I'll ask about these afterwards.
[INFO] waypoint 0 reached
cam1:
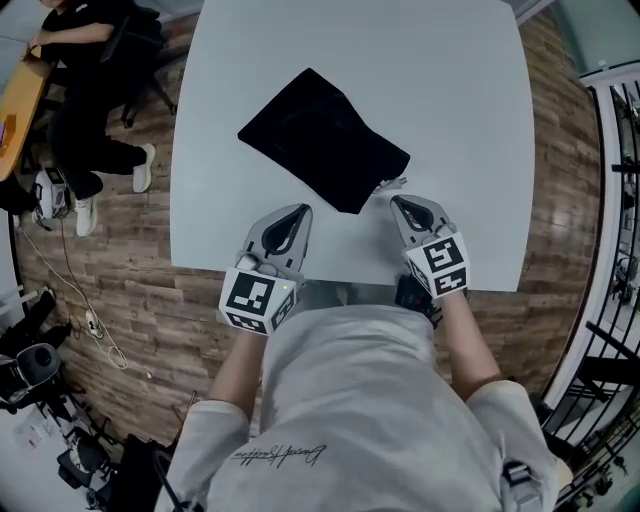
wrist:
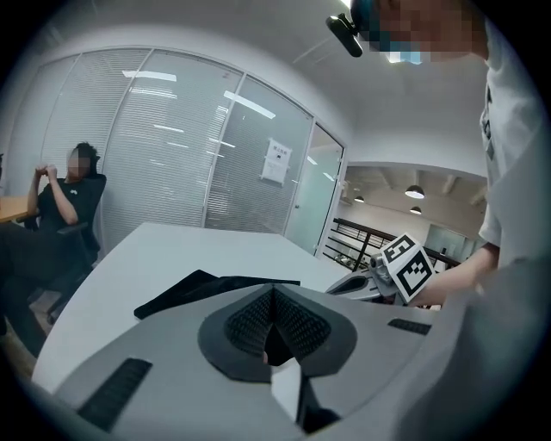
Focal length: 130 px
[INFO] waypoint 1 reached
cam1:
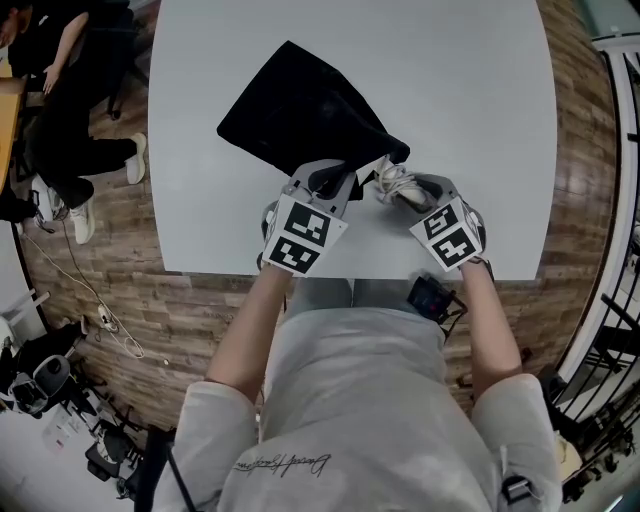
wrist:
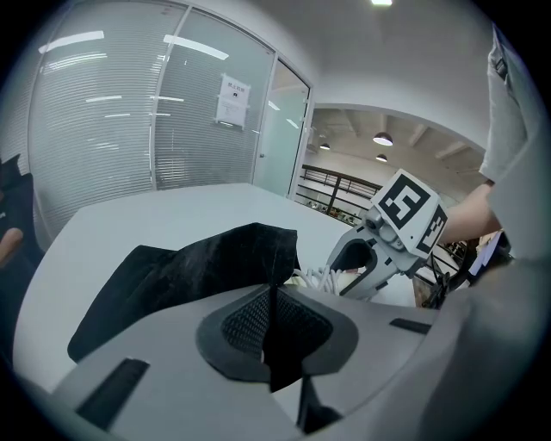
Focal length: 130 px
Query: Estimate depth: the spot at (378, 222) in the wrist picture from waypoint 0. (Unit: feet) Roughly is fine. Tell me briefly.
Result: Roughly 12 ft from the viewpoint.
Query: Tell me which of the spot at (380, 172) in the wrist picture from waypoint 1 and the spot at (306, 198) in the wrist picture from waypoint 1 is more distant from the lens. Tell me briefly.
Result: The spot at (380, 172) in the wrist picture from waypoint 1 is further away.
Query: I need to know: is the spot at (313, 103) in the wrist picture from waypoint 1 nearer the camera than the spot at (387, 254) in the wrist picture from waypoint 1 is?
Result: no
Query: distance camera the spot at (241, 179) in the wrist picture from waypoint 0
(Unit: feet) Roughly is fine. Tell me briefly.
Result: The depth is 4 ft.
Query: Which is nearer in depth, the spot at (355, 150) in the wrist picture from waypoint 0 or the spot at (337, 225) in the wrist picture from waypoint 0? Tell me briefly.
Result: Should be the spot at (355, 150) in the wrist picture from waypoint 0.
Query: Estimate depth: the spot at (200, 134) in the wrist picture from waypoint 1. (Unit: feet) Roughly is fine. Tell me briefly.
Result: About 3 ft from the camera.
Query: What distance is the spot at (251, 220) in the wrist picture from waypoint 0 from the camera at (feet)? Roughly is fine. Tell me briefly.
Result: I'd estimate 5 ft.
